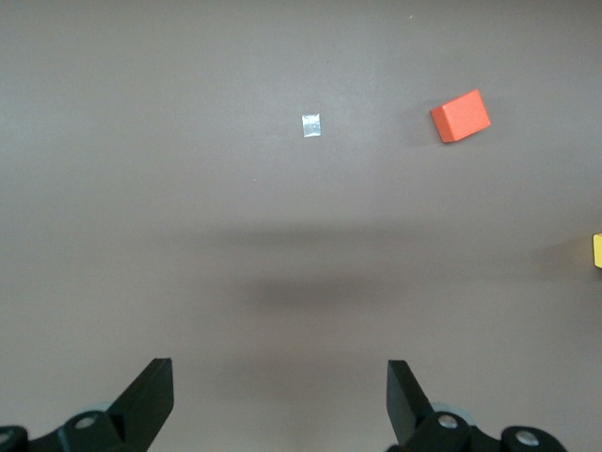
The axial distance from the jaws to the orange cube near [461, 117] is 31.6 cm.
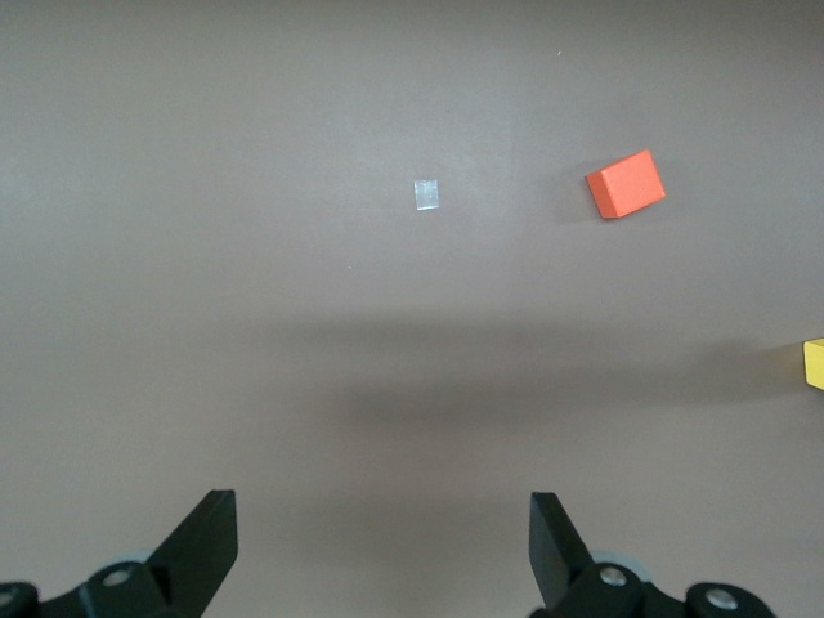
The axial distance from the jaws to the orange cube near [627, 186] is 32.7 cm.
